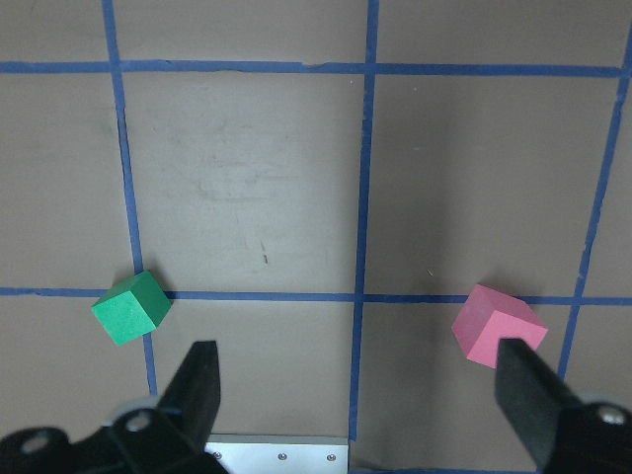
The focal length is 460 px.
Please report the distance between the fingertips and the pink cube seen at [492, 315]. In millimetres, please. 328
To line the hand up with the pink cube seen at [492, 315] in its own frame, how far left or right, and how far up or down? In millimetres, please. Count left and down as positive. (-145, 97)
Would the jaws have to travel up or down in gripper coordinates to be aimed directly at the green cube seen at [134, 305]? down
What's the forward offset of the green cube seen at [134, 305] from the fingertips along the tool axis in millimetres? 277
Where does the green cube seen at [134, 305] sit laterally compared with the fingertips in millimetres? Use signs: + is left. 203
